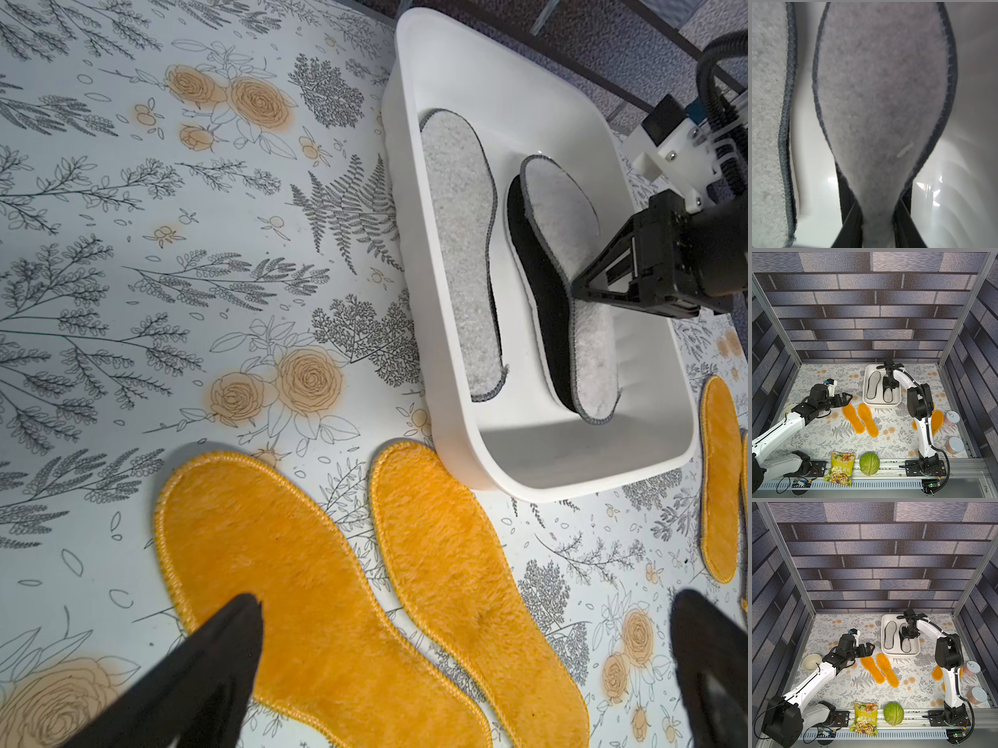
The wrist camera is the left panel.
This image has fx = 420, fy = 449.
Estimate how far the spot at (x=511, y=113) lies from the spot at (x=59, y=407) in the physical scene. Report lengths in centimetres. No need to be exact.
They're about 40 cm apart.
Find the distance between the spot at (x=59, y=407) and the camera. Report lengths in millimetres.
Approximately 231 mm.
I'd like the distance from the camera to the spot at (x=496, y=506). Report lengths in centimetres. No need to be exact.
I'd say 30 cm.
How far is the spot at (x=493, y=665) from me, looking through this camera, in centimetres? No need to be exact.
26 cm from the camera.
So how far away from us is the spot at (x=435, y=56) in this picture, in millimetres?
Depth: 333 mm.
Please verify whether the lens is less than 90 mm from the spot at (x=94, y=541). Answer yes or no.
no
